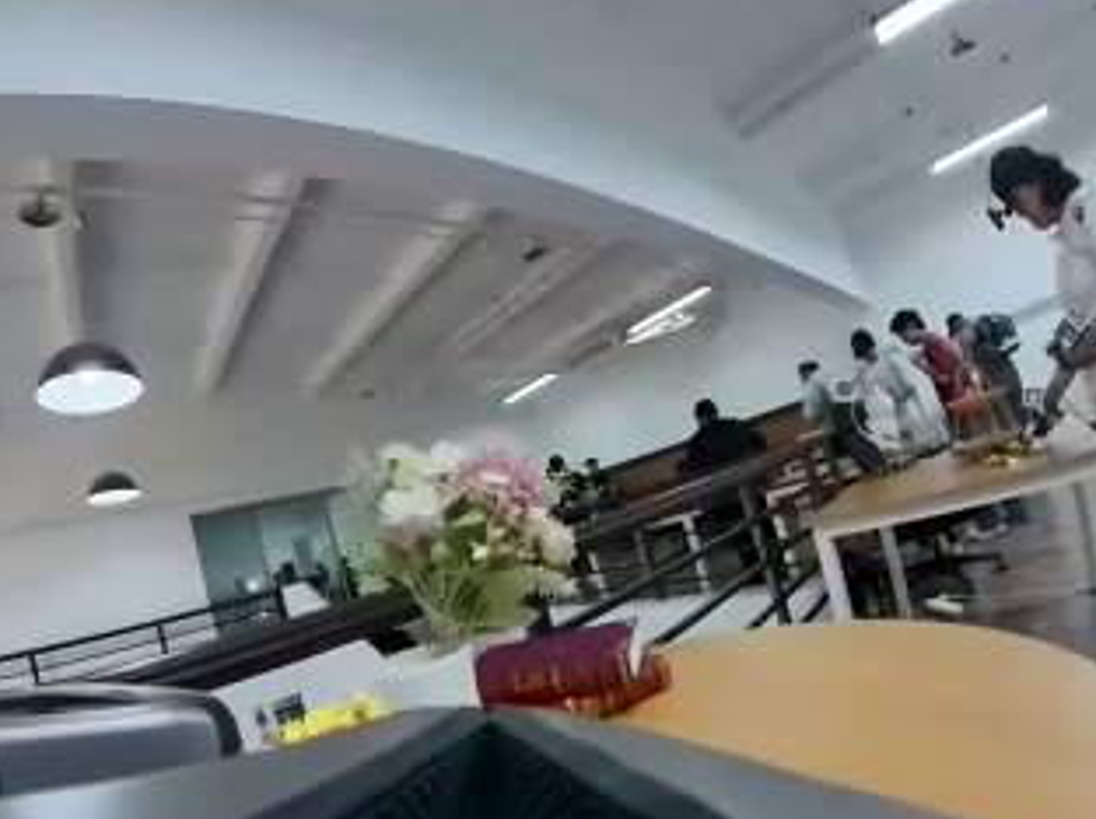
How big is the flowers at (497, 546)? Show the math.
Real size ~ 13.6 cm
Endpoints: (376, 546), (572, 546)
Size in pixels = 572 - 376 = 196 px
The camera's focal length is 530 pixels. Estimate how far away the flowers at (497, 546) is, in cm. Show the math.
Distance from the camera = focal length * real size / size in pixels = 530 * 13.6 / 196 = 36.8 cm
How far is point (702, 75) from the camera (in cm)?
302.9
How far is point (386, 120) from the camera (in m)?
1.30
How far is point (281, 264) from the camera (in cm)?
394.9
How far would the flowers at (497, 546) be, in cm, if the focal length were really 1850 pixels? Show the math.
Distance from the camera = focal length * real size / size in pixels = 1850 * 13.6 / 196 = 128.4 cm
